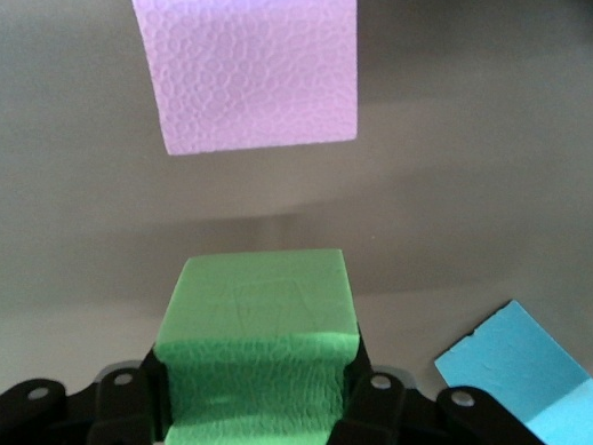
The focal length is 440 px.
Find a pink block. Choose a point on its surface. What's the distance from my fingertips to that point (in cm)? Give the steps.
Where the fingertips would meet: pixel (263, 354), depth ~ 16.4 cm
Pink block: pixel (246, 13), depth ~ 11.3 cm
Forward = object depth - fingertip depth = 11.3 - 16.4 = -5.1 cm
Right of the fingertips ~ -0.1 cm
Down from the fingertips ~ -10.7 cm
Distance = sqrt(forward**2 + right**2 + down**2) = sqrt((-5.1)**2 + (-0.1)**2 + (-10.7)**2) = 11.9 cm
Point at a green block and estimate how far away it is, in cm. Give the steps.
Pixel: (258, 339)
Opposite edges: (155, 352), (355, 352)
Span in the image = 355 - 155 = 200 px
Physical span ~ 5.7 cm
Depth = focal length * physical span / span in the image = 440 * 5.7 / 200 = 12.5 cm
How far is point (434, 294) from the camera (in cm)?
25.2
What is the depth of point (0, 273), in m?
0.24
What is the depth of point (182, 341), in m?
0.12
